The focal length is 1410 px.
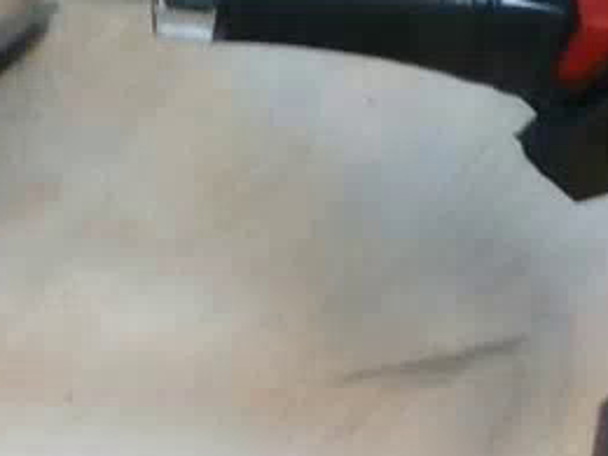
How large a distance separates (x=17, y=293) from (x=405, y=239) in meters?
0.133

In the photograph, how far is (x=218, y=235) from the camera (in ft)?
1.510

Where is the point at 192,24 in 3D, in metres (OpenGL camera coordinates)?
(-0.022, 0.041, -0.286)

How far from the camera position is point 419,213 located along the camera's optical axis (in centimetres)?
48.9

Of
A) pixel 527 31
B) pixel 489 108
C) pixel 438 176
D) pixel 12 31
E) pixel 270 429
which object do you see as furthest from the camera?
pixel 489 108

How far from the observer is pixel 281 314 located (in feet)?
1.452

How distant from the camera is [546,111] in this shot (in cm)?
30.2

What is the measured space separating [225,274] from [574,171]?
167 millimetres

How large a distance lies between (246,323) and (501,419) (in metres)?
0.081

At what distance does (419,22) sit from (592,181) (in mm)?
54

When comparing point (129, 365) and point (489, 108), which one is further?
point (489, 108)

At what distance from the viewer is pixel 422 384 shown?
43.5 centimetres

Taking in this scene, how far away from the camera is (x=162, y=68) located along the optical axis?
514 millimetres

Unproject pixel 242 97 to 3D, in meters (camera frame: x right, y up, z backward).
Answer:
(-0.022, 0.048, -0.512)

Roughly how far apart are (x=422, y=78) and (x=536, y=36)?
257mm

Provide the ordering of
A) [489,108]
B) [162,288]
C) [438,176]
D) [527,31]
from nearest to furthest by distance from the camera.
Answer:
[527,31] → [162,288] → [438,176] → [489,108]

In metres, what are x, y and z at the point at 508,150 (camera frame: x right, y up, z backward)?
(0.074, 0.028, -0.523)

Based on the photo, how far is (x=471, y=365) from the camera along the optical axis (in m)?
0.445

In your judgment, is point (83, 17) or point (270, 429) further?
point (83, 17)

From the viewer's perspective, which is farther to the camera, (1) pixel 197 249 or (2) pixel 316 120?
(2) pixel 316 120

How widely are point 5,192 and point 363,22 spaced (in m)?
0.201

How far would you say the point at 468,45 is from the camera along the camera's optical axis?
0.947 ft

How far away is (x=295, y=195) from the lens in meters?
0.482
